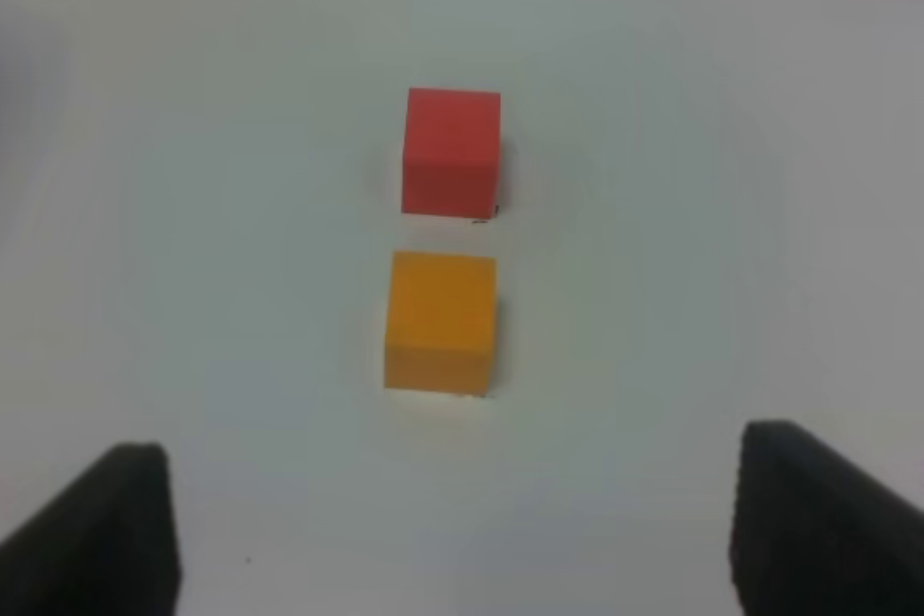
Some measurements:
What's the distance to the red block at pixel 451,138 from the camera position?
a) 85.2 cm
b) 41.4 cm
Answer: b) 41.4 cm
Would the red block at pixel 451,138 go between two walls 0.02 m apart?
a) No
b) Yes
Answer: a) No
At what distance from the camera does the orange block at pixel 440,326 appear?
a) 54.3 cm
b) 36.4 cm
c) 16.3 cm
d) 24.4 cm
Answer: b) 36.4 cm
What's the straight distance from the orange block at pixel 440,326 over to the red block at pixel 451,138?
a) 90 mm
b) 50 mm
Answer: a) 90 mm
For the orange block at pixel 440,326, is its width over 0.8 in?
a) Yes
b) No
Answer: a) Yes
